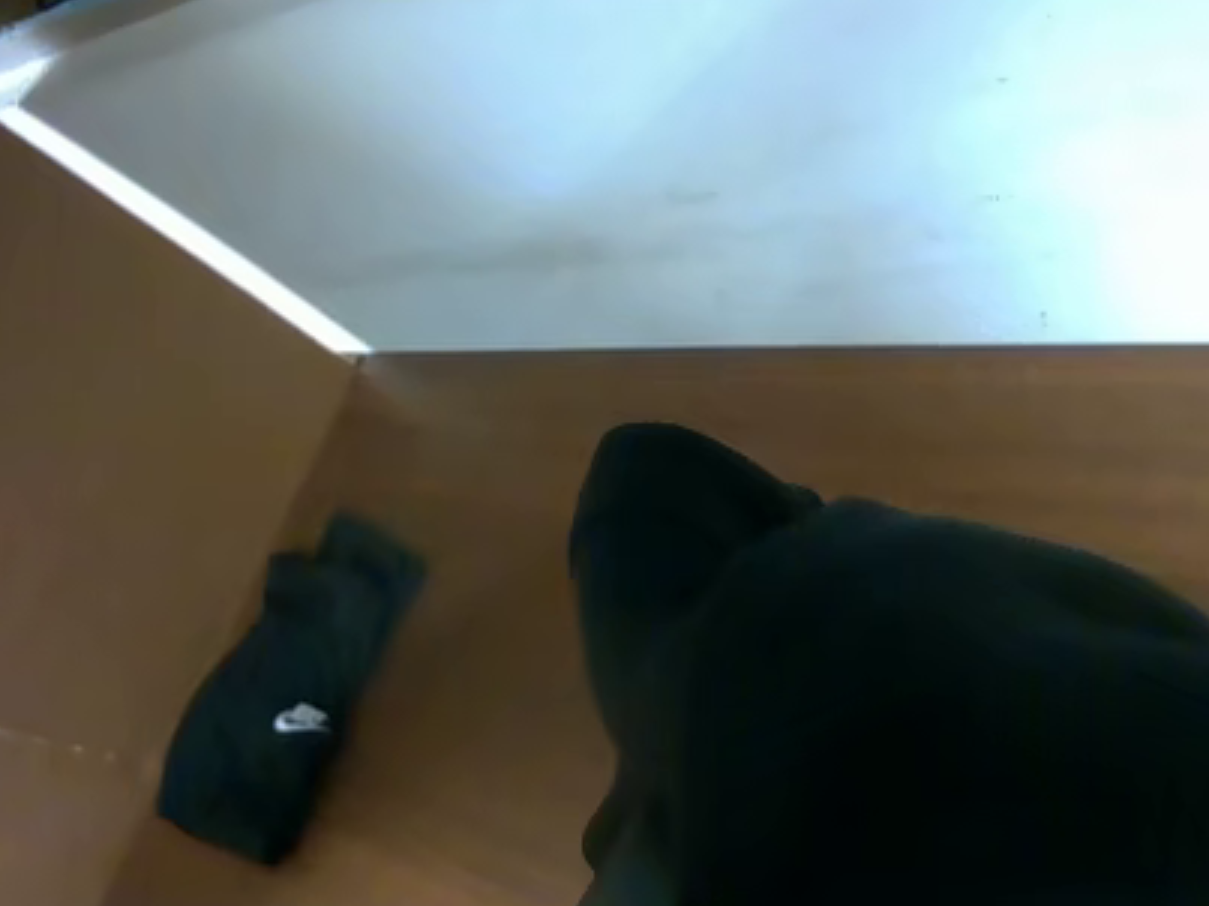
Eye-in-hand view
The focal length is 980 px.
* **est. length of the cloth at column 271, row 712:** 27.6 cm.
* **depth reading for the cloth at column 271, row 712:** 77.5 cm.
